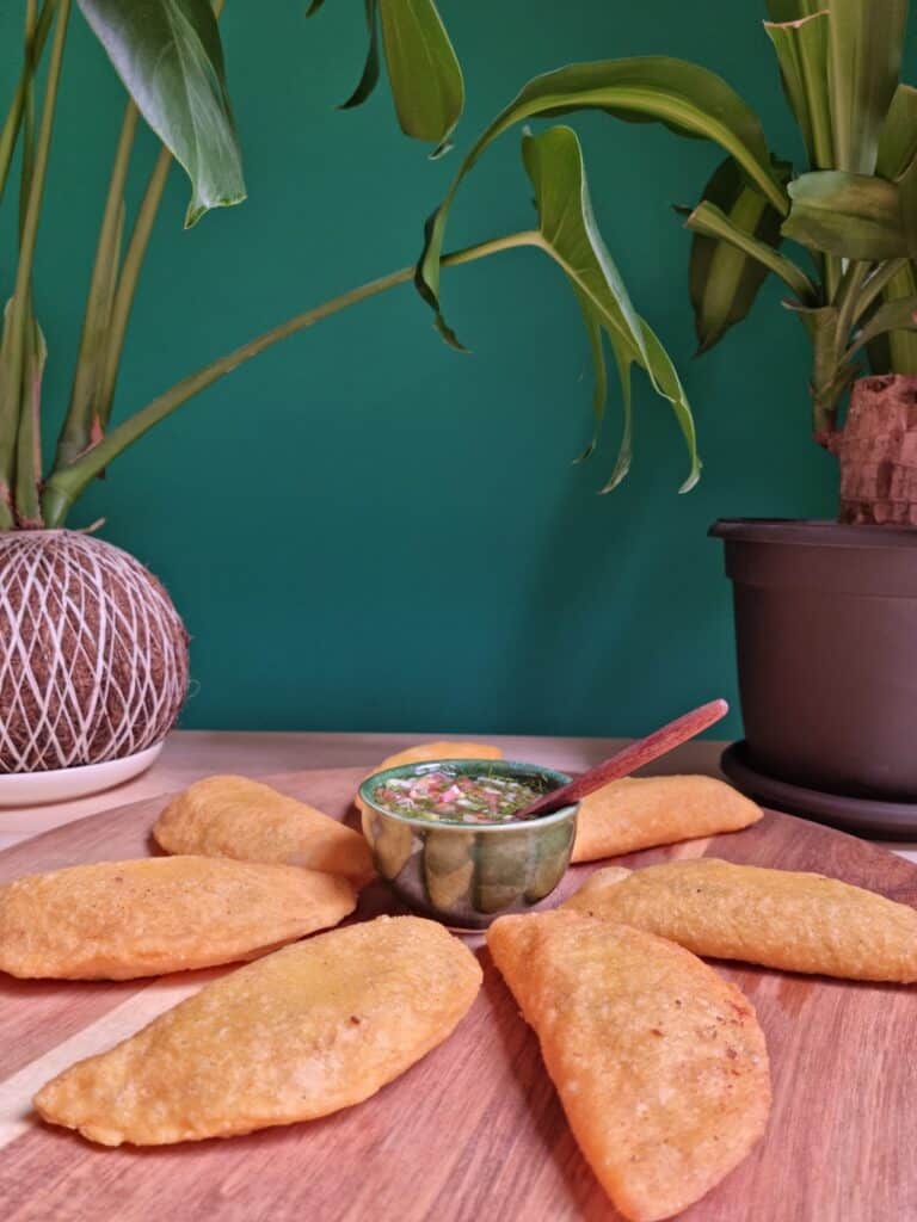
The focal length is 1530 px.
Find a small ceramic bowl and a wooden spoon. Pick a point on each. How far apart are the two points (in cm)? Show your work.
Small ceramic bowl: at (469, 851), depth ≈ 54.6 cm
Wooden spoon: at (627, 759), depth ≈ 57.2 cm
Offset across the image ≈ 6.6 cm
Depth offset = 57.2 − 54.6 = 2.6 cm
Total distance = √(offset across the image² + depth offset²) = √(6.6² + 2.6²) = 7.1 cm
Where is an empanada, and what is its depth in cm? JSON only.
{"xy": [277, 1037], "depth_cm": 46.1}
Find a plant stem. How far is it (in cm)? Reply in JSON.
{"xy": [225, 365], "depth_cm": 70.2}
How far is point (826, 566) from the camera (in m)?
0.63
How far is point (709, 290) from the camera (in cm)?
73.6
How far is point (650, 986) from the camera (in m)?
0.49
